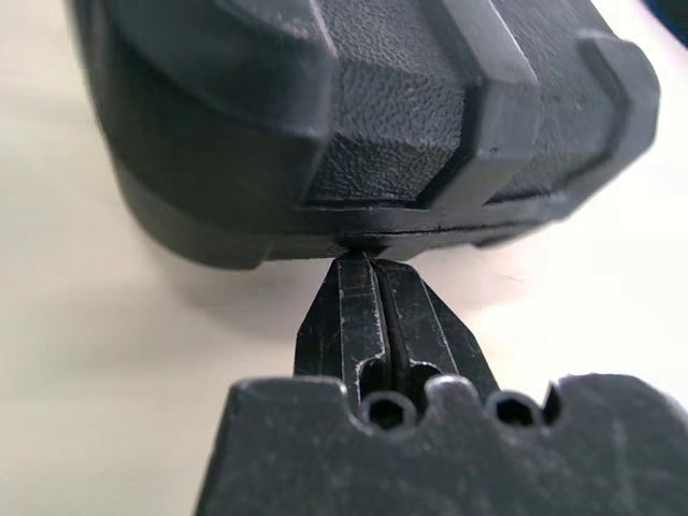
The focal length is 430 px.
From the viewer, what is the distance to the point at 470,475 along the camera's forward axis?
43 millimetres

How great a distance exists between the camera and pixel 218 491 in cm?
4.1

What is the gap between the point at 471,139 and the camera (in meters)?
0.073

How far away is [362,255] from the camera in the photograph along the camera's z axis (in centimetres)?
9.0

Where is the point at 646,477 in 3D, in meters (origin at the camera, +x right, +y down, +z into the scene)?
(0.031, 0.022, 0.042)

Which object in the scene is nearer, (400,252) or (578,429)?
(578,429)

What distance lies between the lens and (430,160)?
0.243 feet

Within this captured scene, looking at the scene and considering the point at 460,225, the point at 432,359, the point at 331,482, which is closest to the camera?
the point at 331,482

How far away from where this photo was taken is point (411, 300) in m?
0.075

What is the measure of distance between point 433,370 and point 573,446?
0.021 m

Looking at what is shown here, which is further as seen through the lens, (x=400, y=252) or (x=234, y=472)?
(x=400, y=252)

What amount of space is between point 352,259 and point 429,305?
0.017m

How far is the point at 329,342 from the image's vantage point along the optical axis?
0.221ft

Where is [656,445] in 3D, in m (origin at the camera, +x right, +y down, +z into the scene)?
(0.034, 0.020, 0.044)

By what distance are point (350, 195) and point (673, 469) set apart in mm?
59

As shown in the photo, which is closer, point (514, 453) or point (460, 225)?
point (514, 453)

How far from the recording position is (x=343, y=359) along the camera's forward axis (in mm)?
63

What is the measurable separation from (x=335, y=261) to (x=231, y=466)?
4.7 cm

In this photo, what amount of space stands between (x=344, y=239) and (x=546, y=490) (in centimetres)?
5.9

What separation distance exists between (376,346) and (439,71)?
0.149 feet

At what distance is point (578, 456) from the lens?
4.4 cm

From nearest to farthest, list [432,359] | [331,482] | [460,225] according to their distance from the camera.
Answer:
[331,482], [432,359], [460,225]

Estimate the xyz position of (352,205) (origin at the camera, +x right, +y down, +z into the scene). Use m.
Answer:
(0.003, -0.010, 0.081)
